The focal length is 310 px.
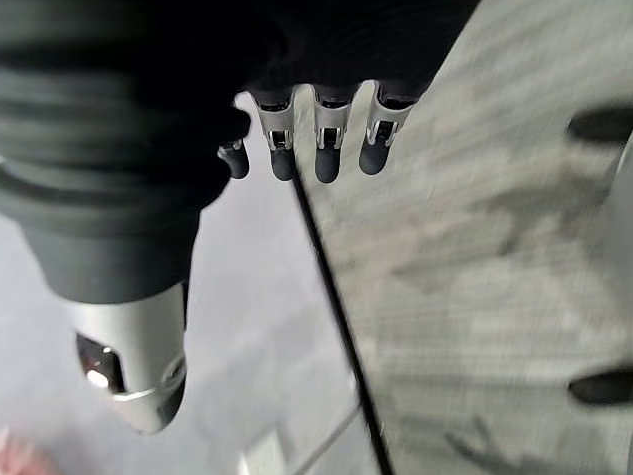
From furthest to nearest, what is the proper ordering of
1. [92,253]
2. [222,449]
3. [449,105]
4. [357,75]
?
[449,105] → [222,449] → [357,75] → [92,253]

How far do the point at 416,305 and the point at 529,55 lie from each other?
1.793 feet

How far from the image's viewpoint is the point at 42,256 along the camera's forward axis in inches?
2.28

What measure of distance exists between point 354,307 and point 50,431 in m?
0.685

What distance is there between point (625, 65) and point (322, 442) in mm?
884

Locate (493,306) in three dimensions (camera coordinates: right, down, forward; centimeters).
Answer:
(37.7, 14.9, 69.3)

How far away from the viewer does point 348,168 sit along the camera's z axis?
2.717ft

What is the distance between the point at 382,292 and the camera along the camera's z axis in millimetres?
837

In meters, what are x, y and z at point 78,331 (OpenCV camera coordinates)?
(-0.053, 0.021, 0.067)

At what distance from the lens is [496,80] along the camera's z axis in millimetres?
631

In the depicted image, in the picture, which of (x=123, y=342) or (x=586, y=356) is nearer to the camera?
(x=123, y=342)

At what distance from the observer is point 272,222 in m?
0.713

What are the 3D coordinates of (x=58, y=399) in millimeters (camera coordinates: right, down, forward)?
(-329, 206, 376)

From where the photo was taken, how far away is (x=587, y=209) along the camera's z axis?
0.581 meters

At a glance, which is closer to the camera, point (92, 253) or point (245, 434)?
point (92, 253)

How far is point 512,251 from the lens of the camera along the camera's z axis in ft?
2.154

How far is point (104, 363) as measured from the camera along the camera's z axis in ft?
0.221

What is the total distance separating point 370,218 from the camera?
81.7cm

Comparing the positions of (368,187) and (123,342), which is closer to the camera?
(123,342)

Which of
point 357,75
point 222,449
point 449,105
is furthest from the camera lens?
point 449,105

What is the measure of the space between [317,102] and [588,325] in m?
0.722

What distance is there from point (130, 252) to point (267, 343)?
61.2 cm

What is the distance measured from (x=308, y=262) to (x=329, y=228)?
148 millimetres
